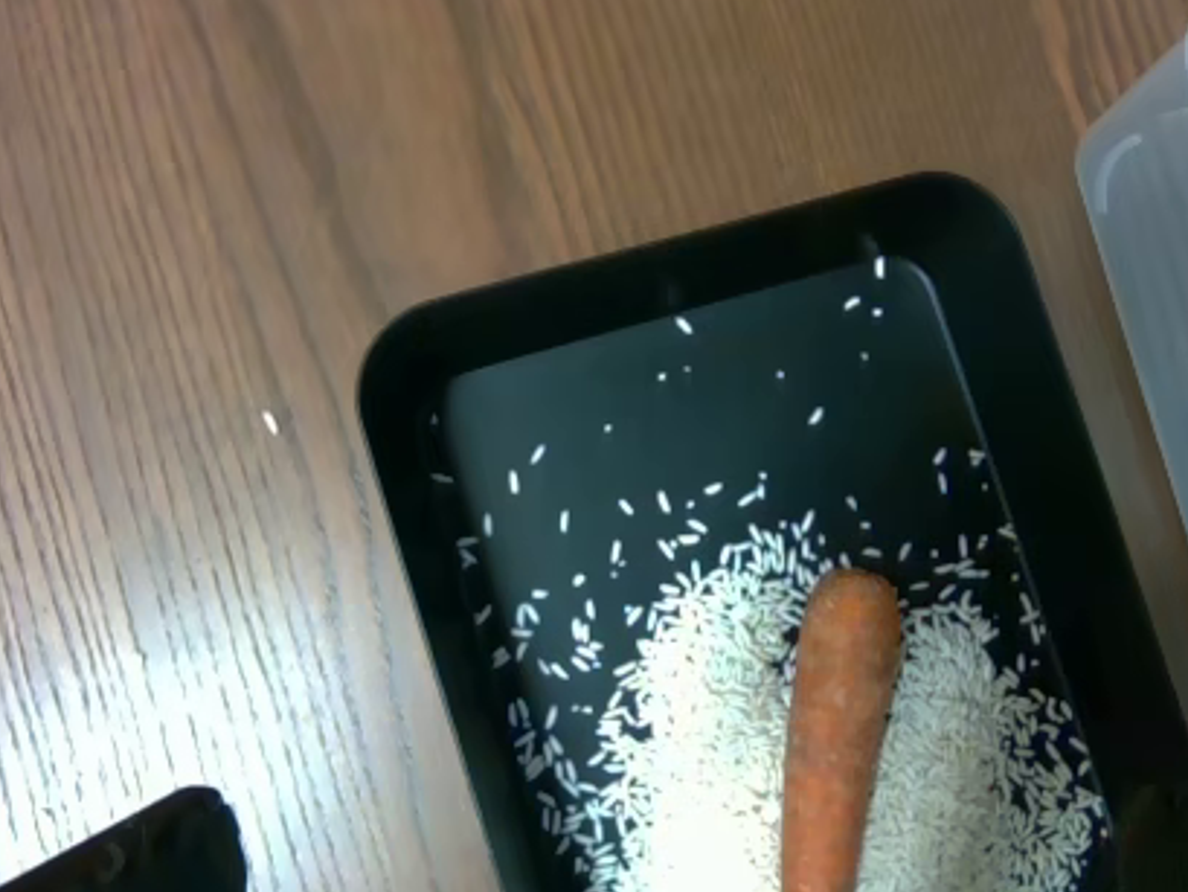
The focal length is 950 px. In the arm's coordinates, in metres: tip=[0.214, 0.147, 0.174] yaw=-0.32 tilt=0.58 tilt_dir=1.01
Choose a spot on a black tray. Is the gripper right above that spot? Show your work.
Black tray: pixel (405, 384)
Where the gripper would land: (573, 686)
Error right in the image: about -0.050 m
Error up in the image: about 0.083 m
Image right, in the arm's axes = (cos(yaw), sin(yaw)) = (cos(-0.32), sin(-0.32)) = (0.949, -0.315)
Image up, in the arm's axes = (-sin(yaw), cos(yaw)) = (0.315, 0.949)
Move = error right * image right + error up * image up = -0.050 * (0.949, -0.315) + 0.083 * (0.315, 0.949) = (-0.021, 0.095) m
New position = tip + move = (0.214, 0.147) + (-0.021, 0.095) = (0.193, 0.242) m
Length of the move = sqrt((-0.021)^2 + 0.095^2) = 0.097 m
Lined up (within 0.02 m)? 0.097 >= 0.02, so no
